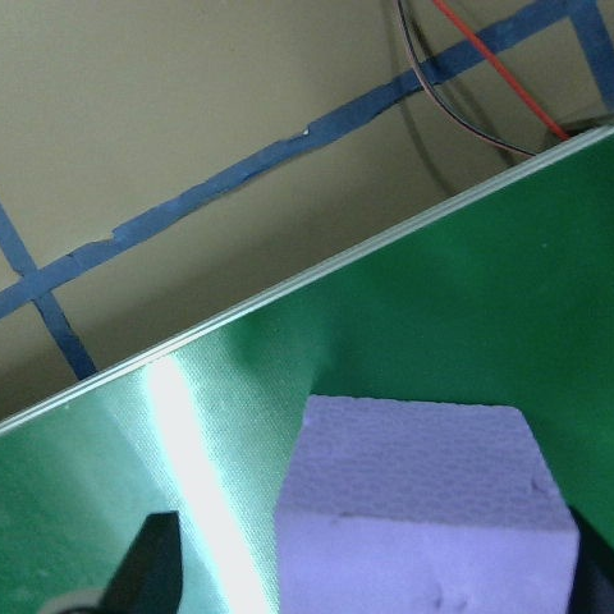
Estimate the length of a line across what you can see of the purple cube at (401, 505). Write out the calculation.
Real size ≈ 6.3 cm
Edge pixels: (278, 505), (564, 505)
Apparent size = 564 - 278 = 286 px
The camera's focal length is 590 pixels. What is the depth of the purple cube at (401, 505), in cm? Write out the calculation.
Distance = focal length · real size / apparent size = 590 · 6.3 / 286 = 13.0 cm
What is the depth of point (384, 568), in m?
0.127
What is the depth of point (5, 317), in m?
0.253
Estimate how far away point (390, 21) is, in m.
0.216
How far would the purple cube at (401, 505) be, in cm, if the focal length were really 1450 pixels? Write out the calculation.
Distance = focal length · real size / apparent size = 1450 · 6.3 / 286 = 31.9 cm
